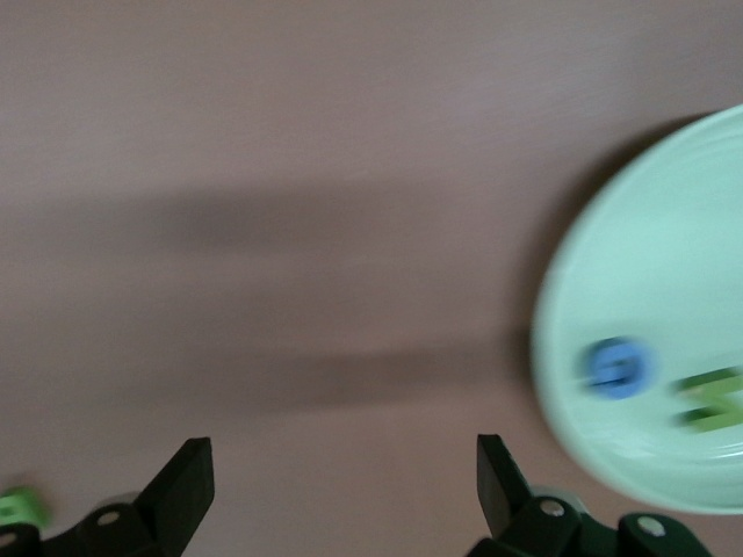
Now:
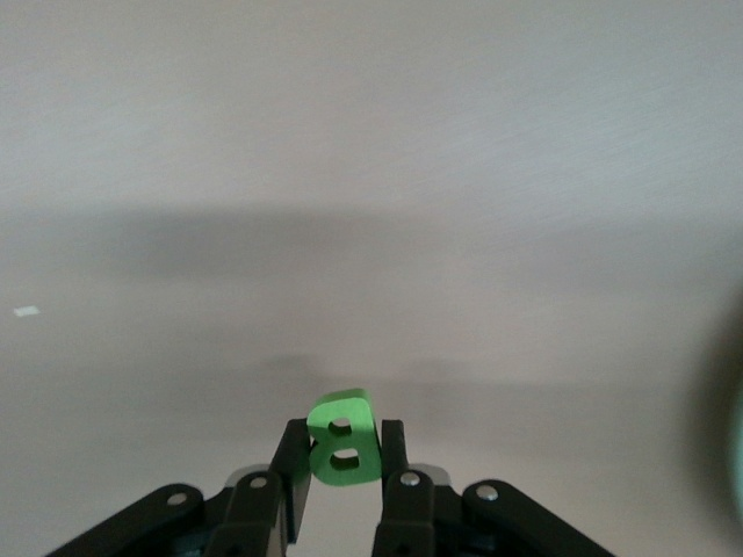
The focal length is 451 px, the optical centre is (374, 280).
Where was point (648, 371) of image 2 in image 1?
[444, 310]
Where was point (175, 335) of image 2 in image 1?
[37, 320]
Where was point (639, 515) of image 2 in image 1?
[459, 435]
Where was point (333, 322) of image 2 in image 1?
[164, 294]
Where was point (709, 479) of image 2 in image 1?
[513, 398]
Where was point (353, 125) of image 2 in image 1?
[143, 120]
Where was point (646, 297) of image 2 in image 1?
[430, 244]
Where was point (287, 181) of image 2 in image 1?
[98, 176]
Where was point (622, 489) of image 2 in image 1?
[441, 414]
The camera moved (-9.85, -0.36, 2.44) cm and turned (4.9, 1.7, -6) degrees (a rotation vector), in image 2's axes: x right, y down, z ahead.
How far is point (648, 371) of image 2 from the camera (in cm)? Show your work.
In image 1: (444, 310)
Lens distortion: small
Without the rotation = (444, 310) rotated by (-4.9, -1.7, 6) degrees = (425, 355)
Shift in x = 425 - 648 = -223 px
Pixels from centre = 425 - 374 = 51 px
Depth = (focal length * move right - pixels from centre * move ahead) / shift = (451 * (-9.85) - 51 * 2.44) / (-223) = (-4442.35 - 124.44) / (-223) = -4566.79 / (-223) = 20.5 cm
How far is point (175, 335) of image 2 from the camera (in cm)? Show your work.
In image 1: (37, 320)
Lens distortion: small
Without the rotation = (37, 320) rotated by (-4.9, -1.7, 6) degrees = (8, 323)
Shift in x = 8 - 175 = -167 px
Pixels from centre = 8 - 374 = -366 px
Depth = (focal length * move right - pixels from centre * move ahead) / shift = (451 * (-9.85) - (-366) * 2.44) / (-167) = (-4442.35 - (-893.04)) / (-167) = -3549.31 / (-167) = 21.3 cm
